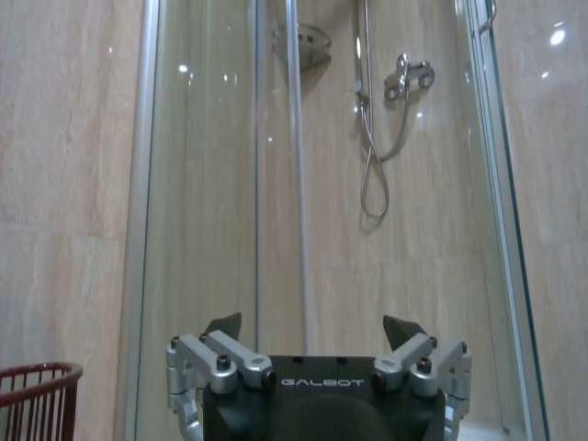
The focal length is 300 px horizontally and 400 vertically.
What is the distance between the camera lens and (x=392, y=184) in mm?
1356

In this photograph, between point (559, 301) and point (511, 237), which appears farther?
point (559, 301)

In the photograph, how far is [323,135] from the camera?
1.56 metres

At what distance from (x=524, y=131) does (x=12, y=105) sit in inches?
60.60

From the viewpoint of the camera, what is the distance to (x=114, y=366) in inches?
28.35

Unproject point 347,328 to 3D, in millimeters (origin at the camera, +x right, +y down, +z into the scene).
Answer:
(215, 353, 1371)

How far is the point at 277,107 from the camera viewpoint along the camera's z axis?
1478 mm

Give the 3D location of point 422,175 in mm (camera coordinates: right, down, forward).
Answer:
(527, -161, 1303)

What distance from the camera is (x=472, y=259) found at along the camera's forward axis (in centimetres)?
116.6

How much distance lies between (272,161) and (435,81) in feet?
2.54

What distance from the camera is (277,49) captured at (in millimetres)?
1535

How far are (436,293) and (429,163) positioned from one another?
41.7cm

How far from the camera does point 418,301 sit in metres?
1.24

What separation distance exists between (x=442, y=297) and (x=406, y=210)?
0.30m

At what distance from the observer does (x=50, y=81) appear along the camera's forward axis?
67.8 cm

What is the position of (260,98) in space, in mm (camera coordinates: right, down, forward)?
(-185, -435, 1373)

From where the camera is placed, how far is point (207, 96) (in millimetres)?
806

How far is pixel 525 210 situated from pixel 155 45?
4.201 feet

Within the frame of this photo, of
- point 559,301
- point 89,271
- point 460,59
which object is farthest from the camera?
point 460,59

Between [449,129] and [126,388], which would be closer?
[126,388]

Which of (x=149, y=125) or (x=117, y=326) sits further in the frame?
(x=149, y=125)

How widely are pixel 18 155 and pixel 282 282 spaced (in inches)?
37.16

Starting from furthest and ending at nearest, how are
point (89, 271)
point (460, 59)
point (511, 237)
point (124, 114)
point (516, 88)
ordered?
point (460, 59) > point (516, 88) > point (124, 114) > point (89, 271) > point (511, 237)
